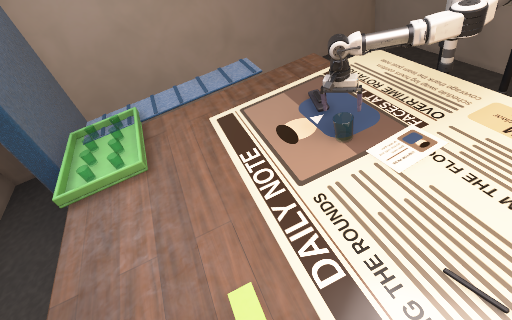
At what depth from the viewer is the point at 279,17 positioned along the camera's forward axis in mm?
2967

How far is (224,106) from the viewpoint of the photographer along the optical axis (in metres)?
1.57

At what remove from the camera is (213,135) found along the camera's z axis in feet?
4.53

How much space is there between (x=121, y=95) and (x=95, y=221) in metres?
2.02

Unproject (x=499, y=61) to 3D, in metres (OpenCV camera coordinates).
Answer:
(1.955, -0.791, 2.319)

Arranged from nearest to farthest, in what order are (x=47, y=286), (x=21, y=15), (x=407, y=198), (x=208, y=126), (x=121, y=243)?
(x=407, y=198) → (x=121, y=243) → (x=208, y=126) → (x=47, y=286) → (x=21, y=15)

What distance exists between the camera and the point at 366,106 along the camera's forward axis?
1.24 m

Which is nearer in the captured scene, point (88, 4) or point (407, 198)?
point (407, 198)

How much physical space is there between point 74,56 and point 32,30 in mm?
320

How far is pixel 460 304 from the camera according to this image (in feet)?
2.06

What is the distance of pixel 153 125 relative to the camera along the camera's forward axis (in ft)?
5.26

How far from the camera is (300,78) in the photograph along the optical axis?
1.59 metres

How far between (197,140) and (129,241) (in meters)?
0.56

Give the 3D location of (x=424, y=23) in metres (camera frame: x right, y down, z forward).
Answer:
(0.476, -0.386, 0.816)

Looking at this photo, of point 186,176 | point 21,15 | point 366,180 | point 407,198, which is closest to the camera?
point 407,198

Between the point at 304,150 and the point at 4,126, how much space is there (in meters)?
1.45

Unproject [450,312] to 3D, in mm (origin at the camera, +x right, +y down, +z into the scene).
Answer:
(419, 329, 623)

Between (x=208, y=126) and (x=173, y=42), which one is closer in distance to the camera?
(x=208, y=126)

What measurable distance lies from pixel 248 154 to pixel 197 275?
0.52 meters

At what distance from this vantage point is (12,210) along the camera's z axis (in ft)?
8.55

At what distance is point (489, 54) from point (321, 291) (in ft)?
8.80

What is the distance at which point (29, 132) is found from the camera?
1.50m

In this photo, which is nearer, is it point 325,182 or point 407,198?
point 407,198
